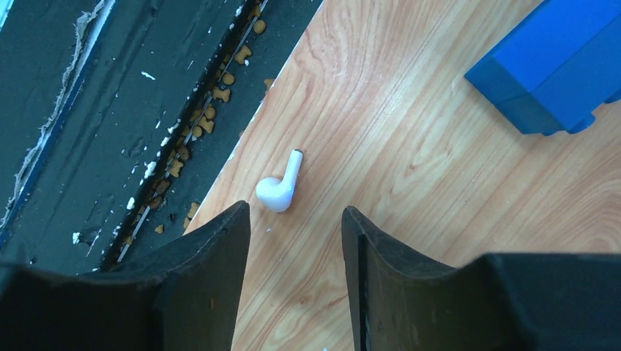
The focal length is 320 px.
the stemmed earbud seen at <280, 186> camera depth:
15.6 centimetres
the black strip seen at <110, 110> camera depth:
17.4 centimetres
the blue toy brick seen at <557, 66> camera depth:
11.0 centimetres
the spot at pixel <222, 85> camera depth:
18.4 centimetres
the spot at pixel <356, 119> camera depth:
15.4 centimetres
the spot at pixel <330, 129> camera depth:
15.6 centimetres
